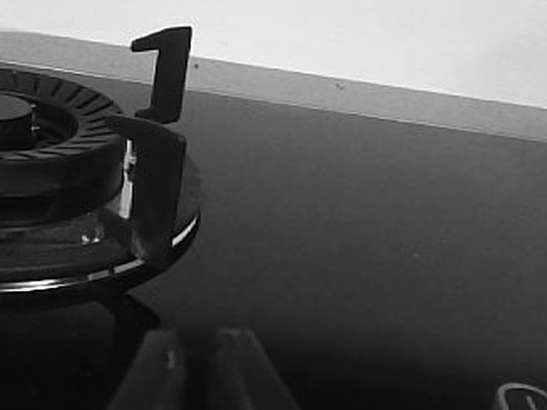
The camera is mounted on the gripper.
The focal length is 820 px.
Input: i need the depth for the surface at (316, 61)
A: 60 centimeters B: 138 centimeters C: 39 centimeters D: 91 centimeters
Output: A: 60 centimeters
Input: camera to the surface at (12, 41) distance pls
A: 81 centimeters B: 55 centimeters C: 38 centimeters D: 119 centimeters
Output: B: 55 centimeters
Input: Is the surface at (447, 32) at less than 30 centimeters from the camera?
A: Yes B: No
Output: B: No
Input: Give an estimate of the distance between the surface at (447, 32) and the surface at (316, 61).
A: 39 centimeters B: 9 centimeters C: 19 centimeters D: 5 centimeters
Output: B: 9 centimeters
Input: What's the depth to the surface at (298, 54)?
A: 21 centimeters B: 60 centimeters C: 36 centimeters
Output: B: 60 centimeters
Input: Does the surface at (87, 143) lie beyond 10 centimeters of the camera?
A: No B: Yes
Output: B: Yes
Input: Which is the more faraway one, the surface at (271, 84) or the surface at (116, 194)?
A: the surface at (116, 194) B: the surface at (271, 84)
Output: B: the surface at (271, 84)
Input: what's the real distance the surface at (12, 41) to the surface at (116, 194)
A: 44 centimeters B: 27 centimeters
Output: B: 27 centimeters
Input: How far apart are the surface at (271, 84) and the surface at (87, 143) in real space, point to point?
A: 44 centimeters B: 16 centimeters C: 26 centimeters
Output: C: 26 centimeters
